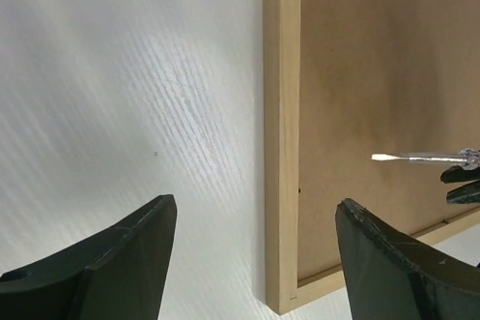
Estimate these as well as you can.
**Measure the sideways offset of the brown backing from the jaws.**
Right 13.7 cm.

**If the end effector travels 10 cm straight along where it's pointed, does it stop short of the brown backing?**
Yes.

